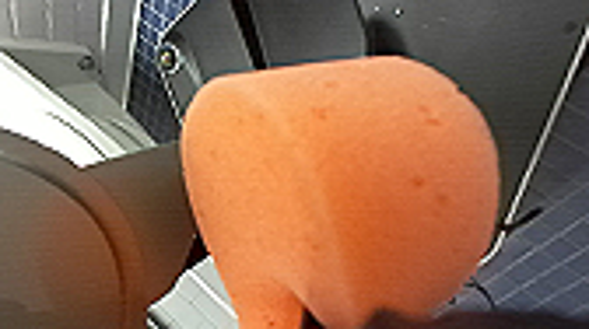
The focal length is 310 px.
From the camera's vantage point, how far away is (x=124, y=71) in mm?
1091

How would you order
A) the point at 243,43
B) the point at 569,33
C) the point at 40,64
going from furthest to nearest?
1. the point at 40,64
2. the point at 243,43
3. the point at 569,33

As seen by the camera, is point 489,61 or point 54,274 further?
point 489,61

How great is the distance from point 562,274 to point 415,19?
0.61 meters

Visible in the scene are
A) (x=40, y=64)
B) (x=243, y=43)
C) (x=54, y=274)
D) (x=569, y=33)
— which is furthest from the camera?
(x=40, y=64)

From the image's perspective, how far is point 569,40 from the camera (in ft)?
0.95

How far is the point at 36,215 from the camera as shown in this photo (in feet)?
0.31

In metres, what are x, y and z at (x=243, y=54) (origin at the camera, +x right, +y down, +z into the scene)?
(-0.071, -0.191, 0.514)

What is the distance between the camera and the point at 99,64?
1008 millimetres

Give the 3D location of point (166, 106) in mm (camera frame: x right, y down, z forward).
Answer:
(-418, -212, 1070)

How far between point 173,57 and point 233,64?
0.14 m

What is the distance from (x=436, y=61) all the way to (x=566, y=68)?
4.69 inches

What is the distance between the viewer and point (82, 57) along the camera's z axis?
937 mm

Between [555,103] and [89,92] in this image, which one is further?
[89,92]

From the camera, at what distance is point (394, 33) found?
38.1 cm

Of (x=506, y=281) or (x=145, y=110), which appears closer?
(x=506, y=281)

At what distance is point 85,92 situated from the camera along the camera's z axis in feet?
3.14

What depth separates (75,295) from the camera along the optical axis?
9.6cm

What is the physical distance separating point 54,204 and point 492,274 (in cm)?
82.0

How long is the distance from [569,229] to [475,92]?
1.455 feet

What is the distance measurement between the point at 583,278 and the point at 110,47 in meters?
1.38

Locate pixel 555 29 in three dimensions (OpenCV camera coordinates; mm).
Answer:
(262, -134, 295)

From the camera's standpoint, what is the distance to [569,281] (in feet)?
2.00
